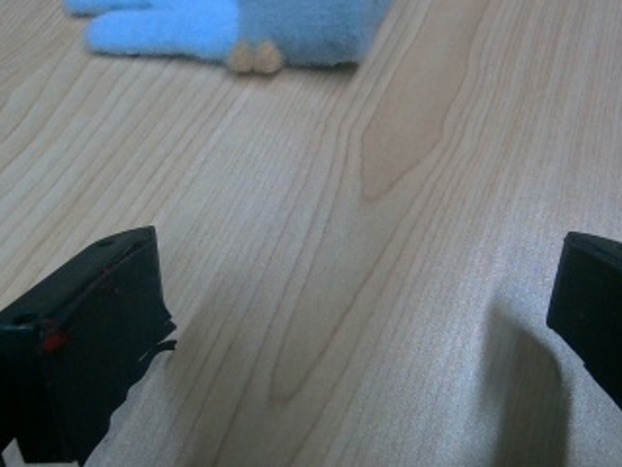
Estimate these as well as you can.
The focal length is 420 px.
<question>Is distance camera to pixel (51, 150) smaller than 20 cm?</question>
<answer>Yes</answer>
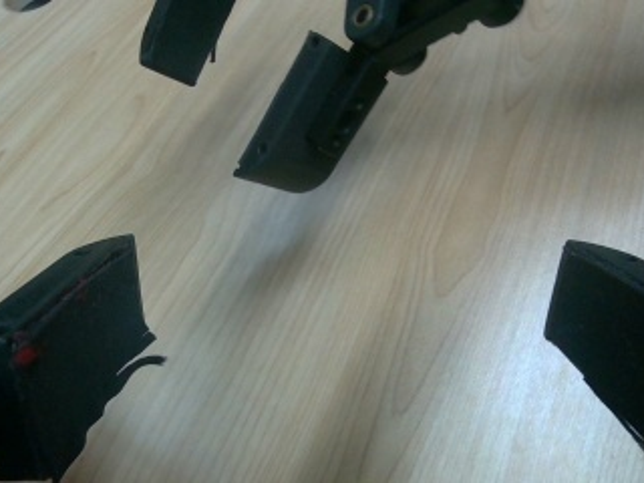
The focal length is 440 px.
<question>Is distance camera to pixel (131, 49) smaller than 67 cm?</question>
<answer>Yes</answer>
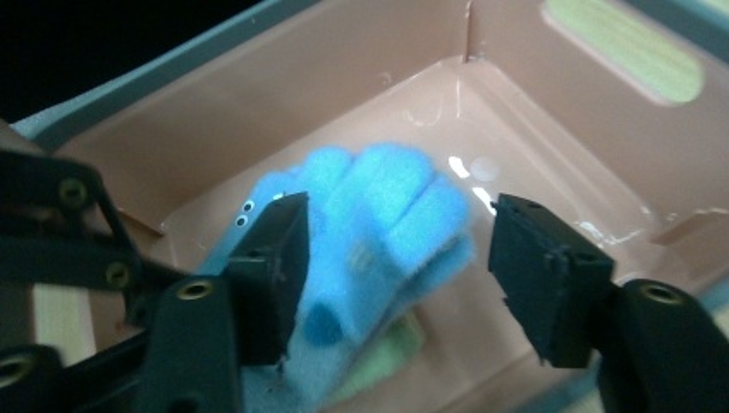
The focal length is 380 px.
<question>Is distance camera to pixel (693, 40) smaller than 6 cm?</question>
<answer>No</answer>
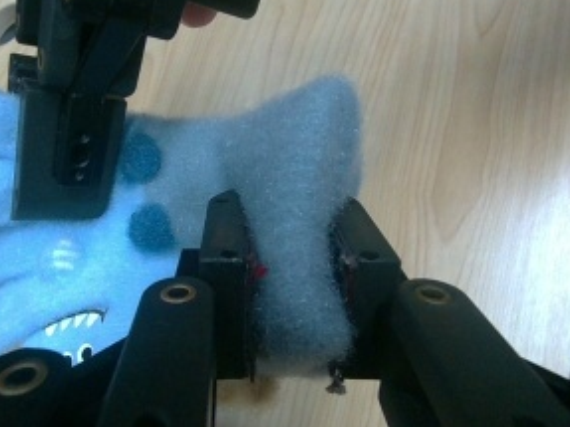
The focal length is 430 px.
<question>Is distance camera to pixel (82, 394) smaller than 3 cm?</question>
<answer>No</answer>
